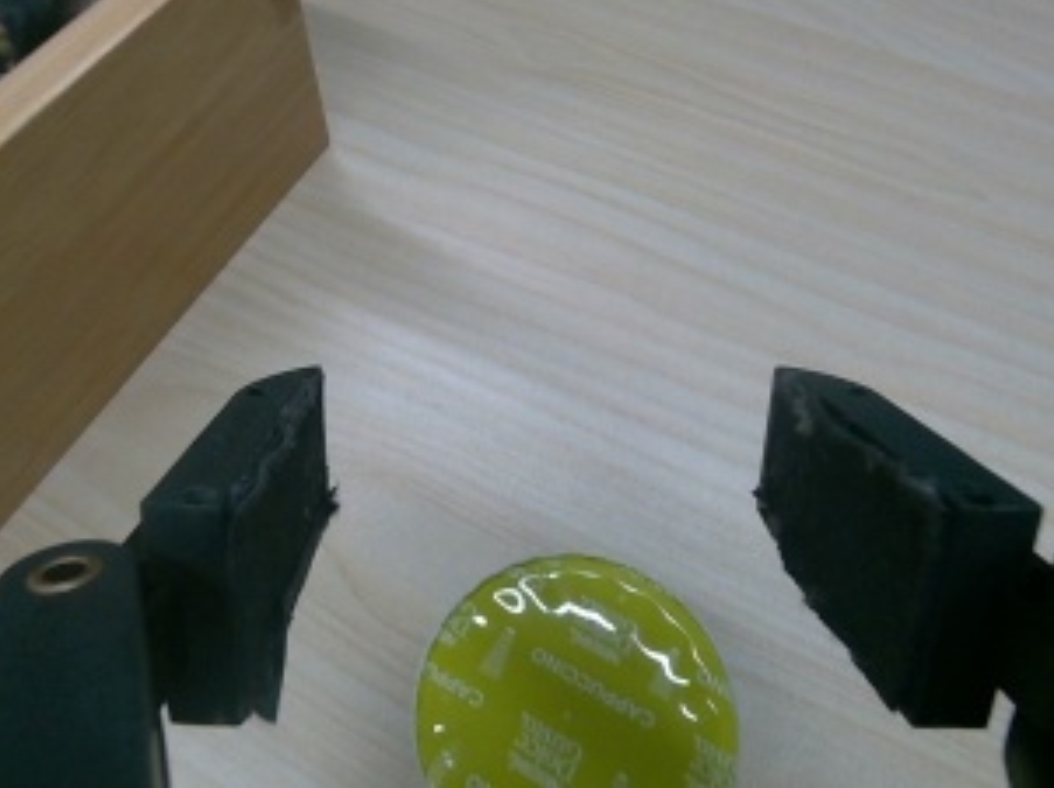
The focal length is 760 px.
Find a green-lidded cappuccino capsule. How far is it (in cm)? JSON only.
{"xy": [579, 684], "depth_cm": 12.5}
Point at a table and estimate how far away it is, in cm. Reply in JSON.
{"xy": [821, 173], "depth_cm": 23.2}
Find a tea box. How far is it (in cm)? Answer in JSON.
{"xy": [1, 278], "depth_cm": 14.8}
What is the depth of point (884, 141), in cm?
24.0
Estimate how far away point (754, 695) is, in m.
0.16
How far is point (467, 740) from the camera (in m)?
0.12
